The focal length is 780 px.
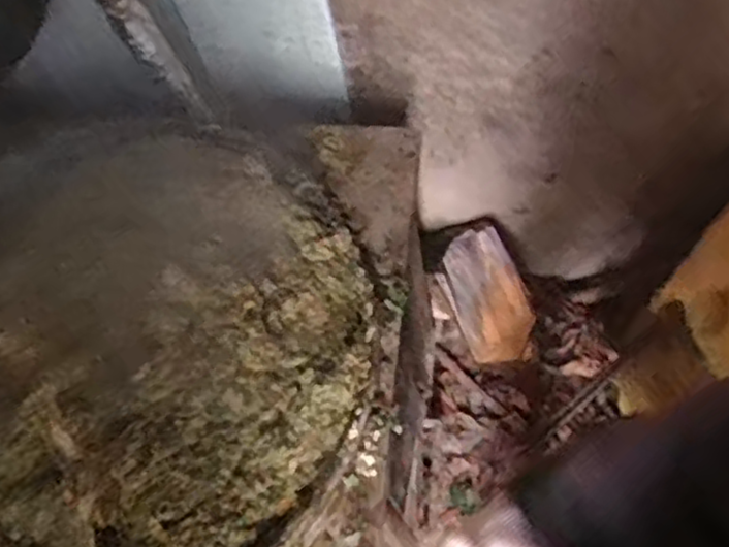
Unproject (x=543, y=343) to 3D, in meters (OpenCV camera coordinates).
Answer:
(0.338, 0.131, 1.439)

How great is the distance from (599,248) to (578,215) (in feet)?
0.289

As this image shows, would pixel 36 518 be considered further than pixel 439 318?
No

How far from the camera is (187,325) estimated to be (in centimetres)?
77.7

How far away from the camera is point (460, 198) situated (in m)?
1.273

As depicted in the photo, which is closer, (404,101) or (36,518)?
(36,518)

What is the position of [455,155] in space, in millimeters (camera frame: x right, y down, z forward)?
(137, -173, 1166)

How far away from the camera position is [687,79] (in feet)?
3.151

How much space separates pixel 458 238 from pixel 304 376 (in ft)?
1.830

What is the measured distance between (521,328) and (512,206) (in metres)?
0.208

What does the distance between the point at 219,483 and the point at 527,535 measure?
17.36 inches

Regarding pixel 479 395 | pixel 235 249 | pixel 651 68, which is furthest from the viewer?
pixel 479 395

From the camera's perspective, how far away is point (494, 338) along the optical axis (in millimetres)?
1286

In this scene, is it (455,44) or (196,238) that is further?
(455,44)

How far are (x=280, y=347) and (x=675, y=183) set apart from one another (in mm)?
680

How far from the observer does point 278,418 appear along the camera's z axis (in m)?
0.765

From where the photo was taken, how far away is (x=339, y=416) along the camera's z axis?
768 millimetres

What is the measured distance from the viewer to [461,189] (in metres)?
1.251

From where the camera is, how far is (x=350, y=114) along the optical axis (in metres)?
1.101

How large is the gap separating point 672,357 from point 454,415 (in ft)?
1.487

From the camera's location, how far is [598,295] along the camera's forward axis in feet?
4.666

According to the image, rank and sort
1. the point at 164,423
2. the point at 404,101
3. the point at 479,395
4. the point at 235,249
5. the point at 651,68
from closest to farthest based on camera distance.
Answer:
the point at 164,423, the point at 235,249, the point at 651,68, the point at 404,101, the point at 479,395

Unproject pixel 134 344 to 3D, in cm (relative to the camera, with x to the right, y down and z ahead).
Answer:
(-23.3, 7.5, 83.5)
